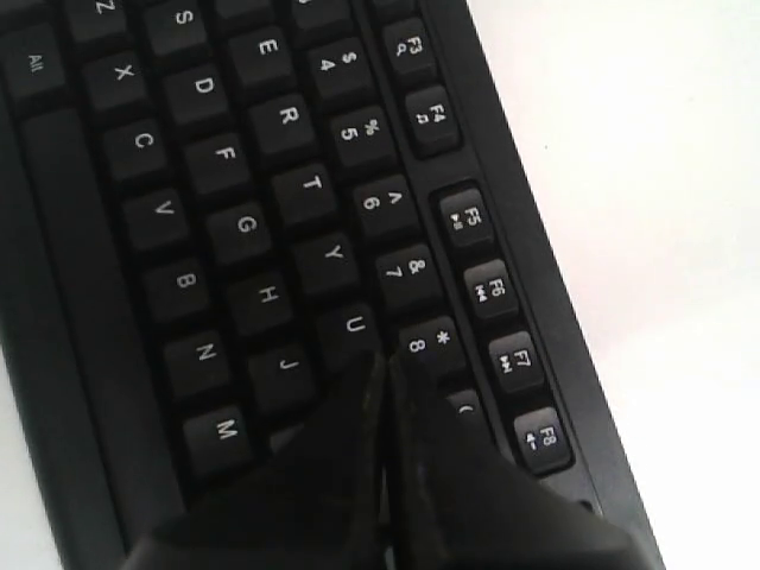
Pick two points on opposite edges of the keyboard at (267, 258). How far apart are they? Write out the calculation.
True size ~ 12.8 cm
Edges: (50, 275), (543, 238)
Size in pixels = sqrt((543 - 50)**2 + (275 - 238)**2) = 494 px
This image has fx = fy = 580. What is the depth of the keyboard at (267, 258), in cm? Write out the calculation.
Distance = focal length * true size / size in pixels = 580 * 12.8 / 494 = 15.0 cm
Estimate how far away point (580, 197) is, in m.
0.174
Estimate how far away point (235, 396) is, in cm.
14.7
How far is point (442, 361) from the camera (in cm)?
14.7
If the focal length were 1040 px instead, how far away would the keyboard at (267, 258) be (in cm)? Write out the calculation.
Distance = focal length * true size / size in pixels = 1040 * 12.8 / 494 = 26.9 cm
